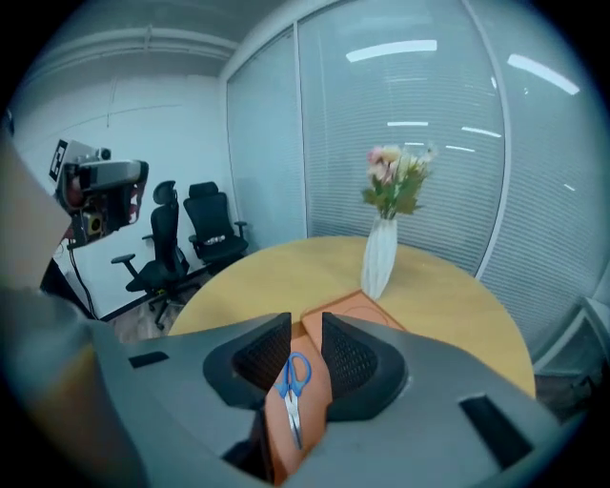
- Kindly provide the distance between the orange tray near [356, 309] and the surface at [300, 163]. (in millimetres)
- About 927 millimetres.
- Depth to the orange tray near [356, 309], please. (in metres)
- About 0.244 metres.
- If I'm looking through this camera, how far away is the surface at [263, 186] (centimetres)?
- About 122.1 centimetres.
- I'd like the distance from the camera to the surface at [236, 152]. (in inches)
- About 51.5 inches.
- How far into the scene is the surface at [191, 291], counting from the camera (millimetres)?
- About 1367 millimetres.
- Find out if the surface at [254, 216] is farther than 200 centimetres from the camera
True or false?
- False.
